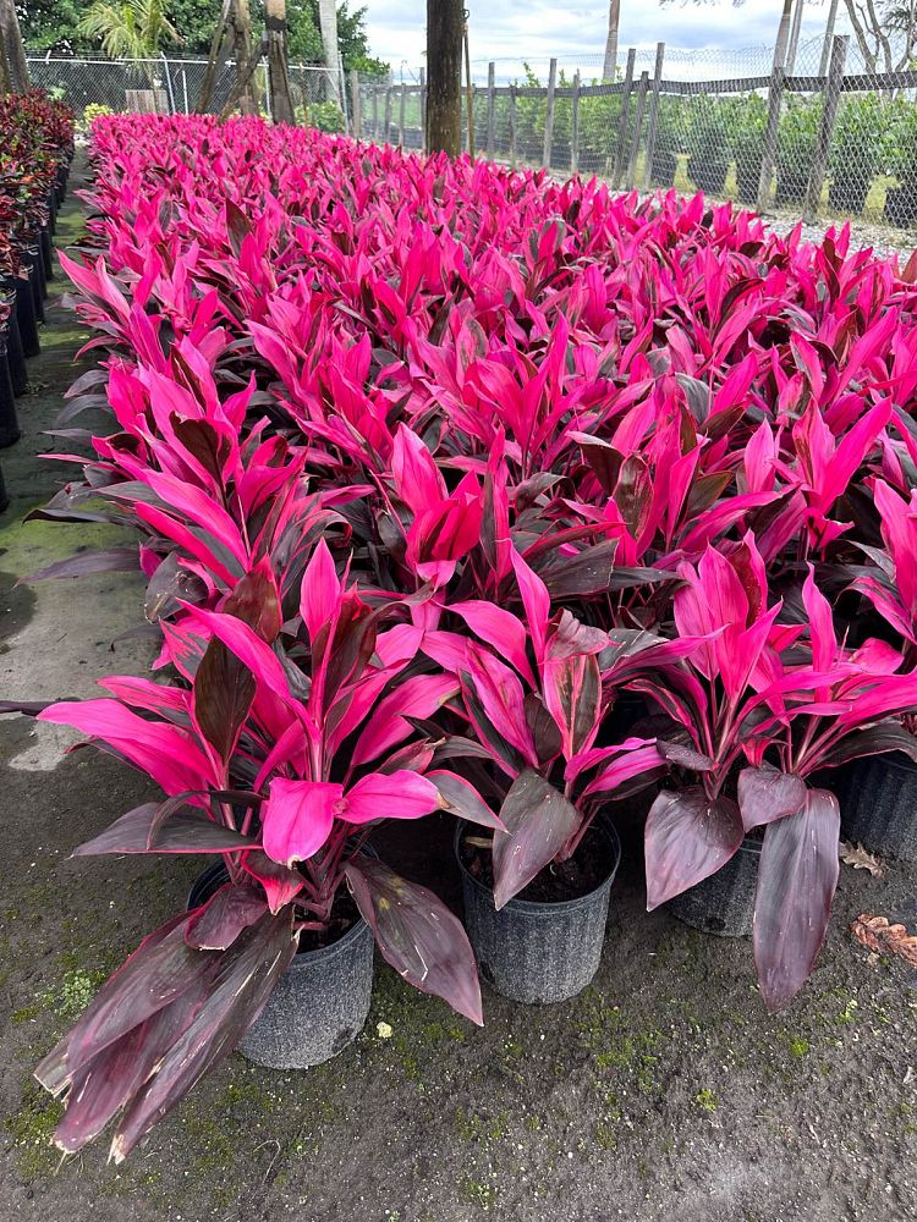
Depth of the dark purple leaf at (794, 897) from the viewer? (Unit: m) 1.68
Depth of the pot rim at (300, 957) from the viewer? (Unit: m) 1.83
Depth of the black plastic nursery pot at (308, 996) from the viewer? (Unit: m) 1.89
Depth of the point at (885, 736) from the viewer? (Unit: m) 1.83
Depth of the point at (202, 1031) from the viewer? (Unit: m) 1.55
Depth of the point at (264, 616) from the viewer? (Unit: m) 1.55
